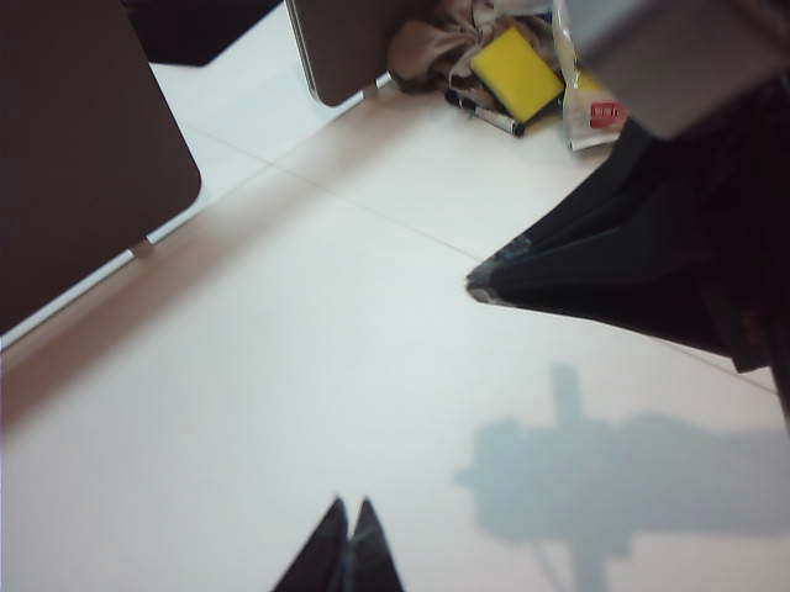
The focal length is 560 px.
length the yellow sponge please
I need it in cm. No need to be exact. Answer in JSON.
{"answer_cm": 10}
To grasp the yellow sponge, what opening width is needed? I need it in cm. No need to be exact. Answer in JSON.
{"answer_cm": 7}
Say the depth of the yellow sponge. I need it in cm. No need to be exact. Answer in JSON.
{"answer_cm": 71}
